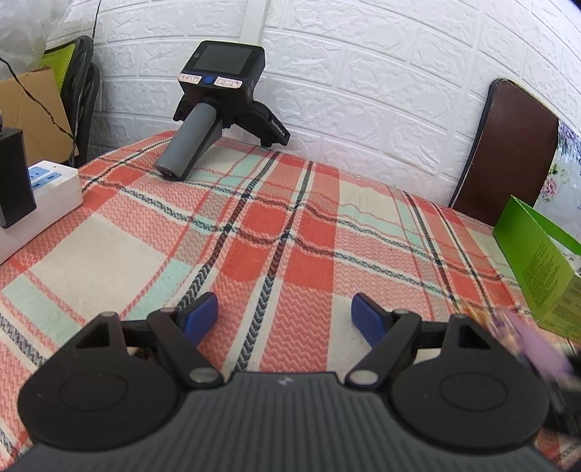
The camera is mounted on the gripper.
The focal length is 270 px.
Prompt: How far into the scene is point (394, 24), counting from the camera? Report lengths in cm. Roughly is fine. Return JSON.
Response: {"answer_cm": 28}

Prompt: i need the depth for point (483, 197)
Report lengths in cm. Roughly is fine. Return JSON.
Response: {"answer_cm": 36}

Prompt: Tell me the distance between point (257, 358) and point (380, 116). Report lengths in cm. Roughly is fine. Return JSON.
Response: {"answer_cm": 37}

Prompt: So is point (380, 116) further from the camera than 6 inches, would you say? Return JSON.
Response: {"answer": true}

